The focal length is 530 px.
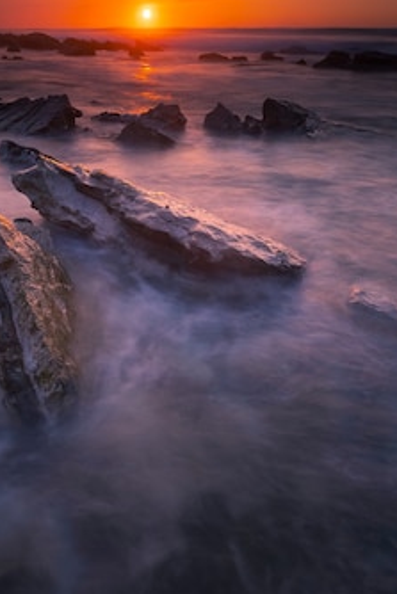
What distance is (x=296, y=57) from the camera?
1615 inches

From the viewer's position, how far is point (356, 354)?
4.56m

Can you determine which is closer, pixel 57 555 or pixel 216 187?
pixel 57 555

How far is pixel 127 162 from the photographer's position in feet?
34.5

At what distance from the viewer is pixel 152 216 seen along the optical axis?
5.63m

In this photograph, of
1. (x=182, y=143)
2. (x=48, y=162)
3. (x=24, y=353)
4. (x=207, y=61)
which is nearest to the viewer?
(x=24, y=353)

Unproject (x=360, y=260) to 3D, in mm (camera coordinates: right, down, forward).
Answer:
(1801, -453, 6235)

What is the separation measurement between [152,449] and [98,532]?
0.61 metres

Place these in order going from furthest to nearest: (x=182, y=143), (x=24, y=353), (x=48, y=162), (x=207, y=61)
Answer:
(x=207, y=61), (x=182, y=143), (x=48, y=162), (x=24, y=353)

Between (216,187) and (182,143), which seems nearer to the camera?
(216,187)

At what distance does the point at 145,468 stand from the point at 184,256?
2.53m

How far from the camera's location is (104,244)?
19.0 feet

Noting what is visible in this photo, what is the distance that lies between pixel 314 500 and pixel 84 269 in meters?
3.08

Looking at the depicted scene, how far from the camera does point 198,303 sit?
5108mm

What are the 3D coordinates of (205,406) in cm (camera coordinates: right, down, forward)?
(3, 73, 393)

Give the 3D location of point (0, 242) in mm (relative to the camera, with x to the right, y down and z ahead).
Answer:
(-1587, -432, 4099)

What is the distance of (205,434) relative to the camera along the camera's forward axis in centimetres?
368

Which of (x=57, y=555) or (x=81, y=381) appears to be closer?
(x=57, y=555)

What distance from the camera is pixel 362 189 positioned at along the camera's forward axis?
9048 mm

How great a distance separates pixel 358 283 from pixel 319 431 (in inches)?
89.2

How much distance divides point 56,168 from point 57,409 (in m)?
3.44

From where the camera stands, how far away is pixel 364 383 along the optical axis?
4.26 metres

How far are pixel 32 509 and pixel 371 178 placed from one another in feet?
27.8
